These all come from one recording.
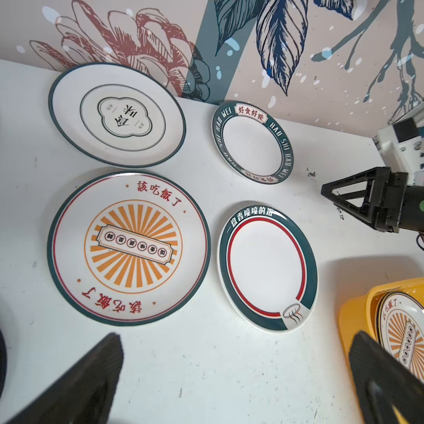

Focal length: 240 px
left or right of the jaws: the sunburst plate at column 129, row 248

left

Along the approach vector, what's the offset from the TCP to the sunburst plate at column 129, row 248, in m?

roughly 0.179 meters

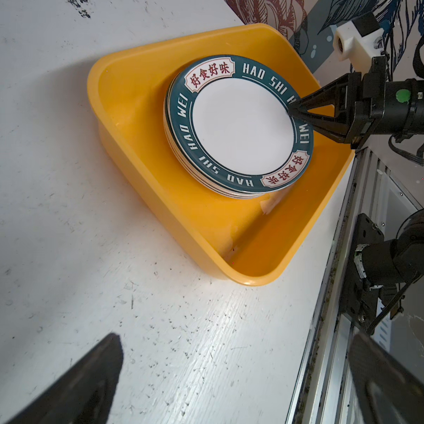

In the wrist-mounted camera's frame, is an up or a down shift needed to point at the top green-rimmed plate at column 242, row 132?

up

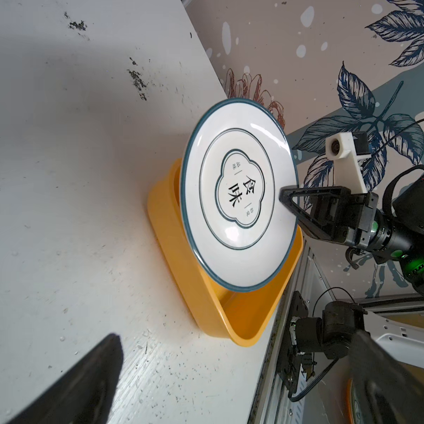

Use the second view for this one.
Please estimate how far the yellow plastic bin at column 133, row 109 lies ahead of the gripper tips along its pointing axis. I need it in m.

roughly 0.235 meters

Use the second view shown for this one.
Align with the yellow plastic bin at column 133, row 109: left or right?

left

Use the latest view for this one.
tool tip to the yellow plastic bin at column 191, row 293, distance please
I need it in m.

roughly 0.220 meters

